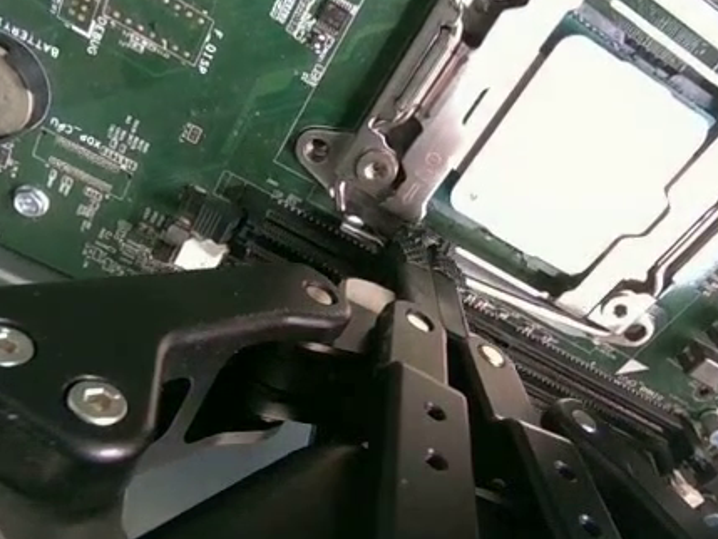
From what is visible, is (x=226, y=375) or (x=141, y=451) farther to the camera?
(x=226, y=375)

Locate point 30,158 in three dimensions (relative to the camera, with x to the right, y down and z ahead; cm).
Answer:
(-7.5, -2.5, 15.3)

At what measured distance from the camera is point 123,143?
15.0cm

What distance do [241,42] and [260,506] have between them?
0.325 ft

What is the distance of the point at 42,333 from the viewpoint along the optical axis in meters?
0.07

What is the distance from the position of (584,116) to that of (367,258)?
5.8 cm

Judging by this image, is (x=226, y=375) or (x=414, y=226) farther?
(x=414, y=226)

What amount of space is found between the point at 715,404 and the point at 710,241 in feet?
0.19

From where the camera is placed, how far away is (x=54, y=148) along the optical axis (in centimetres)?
15.1

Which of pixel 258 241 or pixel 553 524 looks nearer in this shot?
pixel 553 524

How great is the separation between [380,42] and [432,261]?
1.88 inches

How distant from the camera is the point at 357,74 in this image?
14.1 cm

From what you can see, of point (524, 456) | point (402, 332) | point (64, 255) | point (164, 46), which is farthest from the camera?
point (64, 255)

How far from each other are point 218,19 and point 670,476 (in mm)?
164

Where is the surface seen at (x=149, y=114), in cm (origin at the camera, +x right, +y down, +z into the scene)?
(-4.5, -3.3, 14.7)

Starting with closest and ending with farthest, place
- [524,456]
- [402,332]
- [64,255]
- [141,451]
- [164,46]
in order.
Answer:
[141,451] → [524,456] → [402,332] → [164,46] → [64,255]

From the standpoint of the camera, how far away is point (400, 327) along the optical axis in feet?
0.37

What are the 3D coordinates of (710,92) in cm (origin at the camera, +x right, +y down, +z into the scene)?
(7.1, -3.6, 13.5)

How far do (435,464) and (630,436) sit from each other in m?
0.12

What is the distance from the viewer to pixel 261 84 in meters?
0.14

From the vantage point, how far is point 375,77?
0.461ft

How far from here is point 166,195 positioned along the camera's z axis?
0.16 metres

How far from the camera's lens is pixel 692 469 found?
178 millimetres
